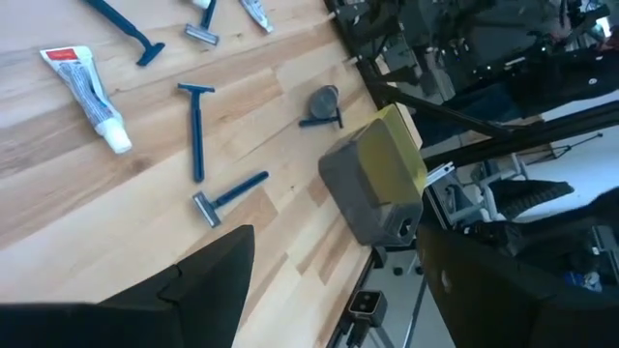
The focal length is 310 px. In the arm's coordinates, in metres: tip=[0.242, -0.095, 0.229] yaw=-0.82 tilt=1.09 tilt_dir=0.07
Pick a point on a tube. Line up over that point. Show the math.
Tube: pixel (70, 59)
Going straight down, the gripper lands at: (93, 276)
Gap right in the image ≈ -0.065 m
Gap up in the image ≈ 0.174 m
Image right, in the arm's axes = (cos(yaw), sin(yaw)) = (cos(-0.82), sin(-0.82)) = (0.682, -0.731)
Image up, in the arm's axes = (-sin(yaw), cos(yaw)) = (0.731, 0.682)
Move = gap right · image right + gap up · image up = -0.065 · (0.682, -0.731) + 0.174 · (0.731, 0.682) = (0.083, 0.166) m
New position = tip + move = (0.242, -0.095) + (0.083, 0.166) = (0.325, 0.071) m
Distance to move = √(0.083² + 0.166²) = 0.186 m
Lined up before moving (within 0.02 m)? 0.186 ≥ 0.02, so no
